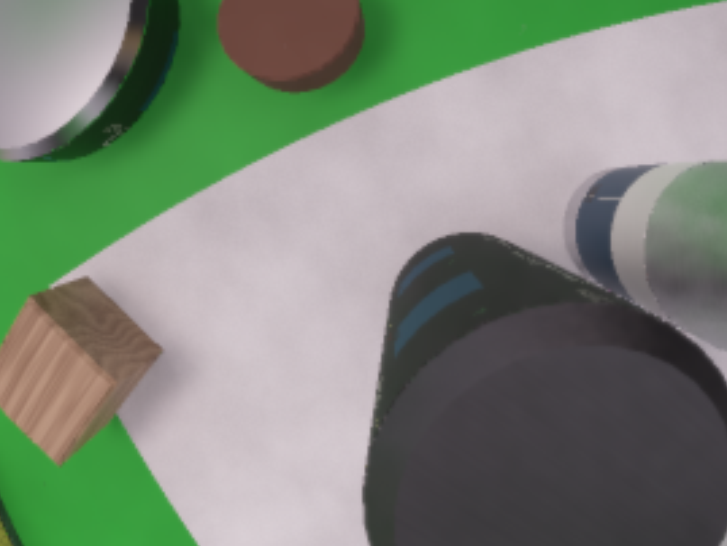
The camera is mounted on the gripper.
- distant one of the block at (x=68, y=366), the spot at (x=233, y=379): the spot at (x=233, y=379)
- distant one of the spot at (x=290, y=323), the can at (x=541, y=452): the spot at (x=290, y=323)
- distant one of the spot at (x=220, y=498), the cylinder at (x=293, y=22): the spot at (x=220, y=498)
